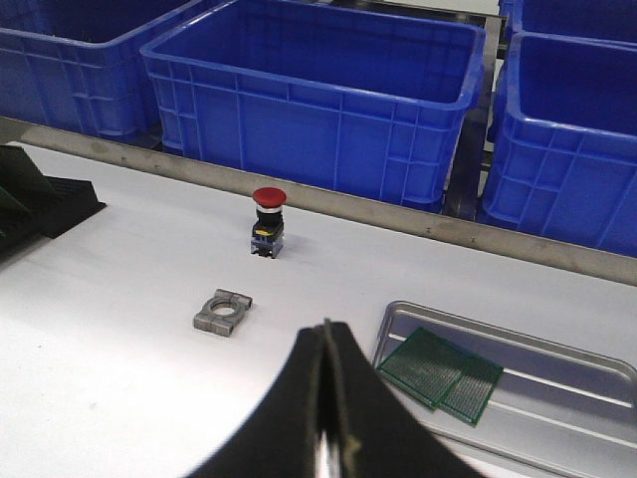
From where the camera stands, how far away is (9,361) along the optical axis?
1.349ft

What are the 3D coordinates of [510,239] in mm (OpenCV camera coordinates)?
(229, 13, 598)

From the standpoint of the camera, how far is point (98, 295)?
1.611 feet

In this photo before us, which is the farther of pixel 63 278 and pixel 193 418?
pixel 63 278

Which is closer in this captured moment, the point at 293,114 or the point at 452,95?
the point at 293,114

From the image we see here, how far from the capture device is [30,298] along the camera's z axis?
0.479m

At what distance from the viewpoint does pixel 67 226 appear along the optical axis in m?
0.583

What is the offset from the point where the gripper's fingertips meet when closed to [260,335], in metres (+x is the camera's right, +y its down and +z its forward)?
(-0.059, 0.068, 0.342)

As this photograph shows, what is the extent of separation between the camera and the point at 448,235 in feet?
2.045

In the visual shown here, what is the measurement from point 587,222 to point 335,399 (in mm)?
558

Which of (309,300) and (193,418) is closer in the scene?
(193,418)

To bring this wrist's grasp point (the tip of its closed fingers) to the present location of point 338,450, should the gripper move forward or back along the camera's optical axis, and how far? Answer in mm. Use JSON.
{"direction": "back", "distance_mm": 39}

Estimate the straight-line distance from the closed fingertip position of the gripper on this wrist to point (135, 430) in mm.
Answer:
307

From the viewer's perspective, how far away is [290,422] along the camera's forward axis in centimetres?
7.5

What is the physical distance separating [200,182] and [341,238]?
235 millimetres

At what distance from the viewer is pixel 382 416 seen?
0.076m

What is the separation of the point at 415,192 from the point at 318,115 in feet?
0.513

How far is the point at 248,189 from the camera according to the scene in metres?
0.687

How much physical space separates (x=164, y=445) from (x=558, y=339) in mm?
375

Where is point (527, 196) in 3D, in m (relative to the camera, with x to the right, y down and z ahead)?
(0.235, -0.037, 0.564)

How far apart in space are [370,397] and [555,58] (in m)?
0.758

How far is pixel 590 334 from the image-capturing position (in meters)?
0.496

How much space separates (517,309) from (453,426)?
0.601 ft

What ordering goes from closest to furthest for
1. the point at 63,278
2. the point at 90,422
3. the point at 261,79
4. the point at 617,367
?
the point at 90,422 → the point at 617,367 → the point at 63,278 → the point at 261,79

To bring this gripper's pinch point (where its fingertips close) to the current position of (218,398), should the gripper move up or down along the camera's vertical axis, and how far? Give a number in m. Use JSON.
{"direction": "down", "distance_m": 0.105}

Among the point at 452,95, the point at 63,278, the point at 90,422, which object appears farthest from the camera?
the point at 452,95

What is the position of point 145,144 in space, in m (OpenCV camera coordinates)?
(-0.263, -0.125, 0.729)
